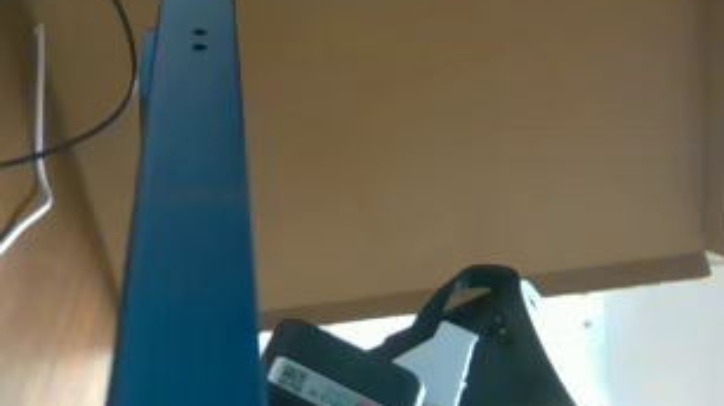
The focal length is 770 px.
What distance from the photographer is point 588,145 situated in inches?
38.96

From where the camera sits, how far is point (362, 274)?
1049 mm

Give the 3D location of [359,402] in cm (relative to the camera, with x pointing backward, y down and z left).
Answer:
(-19.9, 5.0, 0.1)

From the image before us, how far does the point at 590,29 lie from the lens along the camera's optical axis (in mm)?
926

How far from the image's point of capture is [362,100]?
0.939 meters

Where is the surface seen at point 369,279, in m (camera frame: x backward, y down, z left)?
(-1.053, 0.102, -0.005)

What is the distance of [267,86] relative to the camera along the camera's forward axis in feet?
3.023

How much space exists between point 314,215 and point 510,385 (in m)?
0.731

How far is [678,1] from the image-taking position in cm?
92.0

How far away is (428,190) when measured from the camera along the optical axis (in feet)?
3.279

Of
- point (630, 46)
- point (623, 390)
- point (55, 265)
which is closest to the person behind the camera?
point (55, 265)

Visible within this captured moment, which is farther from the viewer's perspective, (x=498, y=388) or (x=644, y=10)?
(x=644, y=10)

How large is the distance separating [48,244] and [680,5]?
2.451ft

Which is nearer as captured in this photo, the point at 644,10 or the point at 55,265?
the point at 55,265

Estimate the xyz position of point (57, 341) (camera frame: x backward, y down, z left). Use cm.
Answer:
(-76.6, 14.6, 31.7)

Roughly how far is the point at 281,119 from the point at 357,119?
9.2cm

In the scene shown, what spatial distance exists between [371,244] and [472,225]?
0.130 meters

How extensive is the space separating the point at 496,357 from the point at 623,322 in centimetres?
307.1

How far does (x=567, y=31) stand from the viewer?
924 mm

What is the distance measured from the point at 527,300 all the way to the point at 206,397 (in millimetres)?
237

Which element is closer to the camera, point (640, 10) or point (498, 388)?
point (498, 388)

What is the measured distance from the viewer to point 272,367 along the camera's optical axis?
0.651 ft

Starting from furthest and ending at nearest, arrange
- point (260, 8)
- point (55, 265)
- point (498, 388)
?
point (260, 8) > point (55, 265) > point (498, 388)
